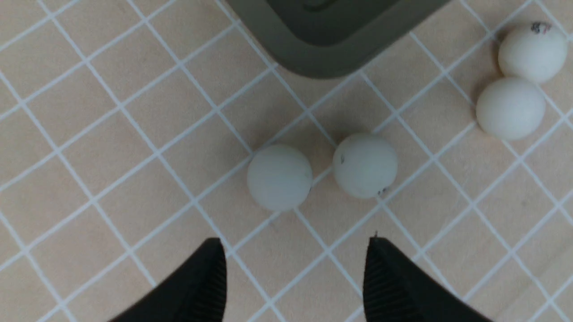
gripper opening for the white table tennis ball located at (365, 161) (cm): 4
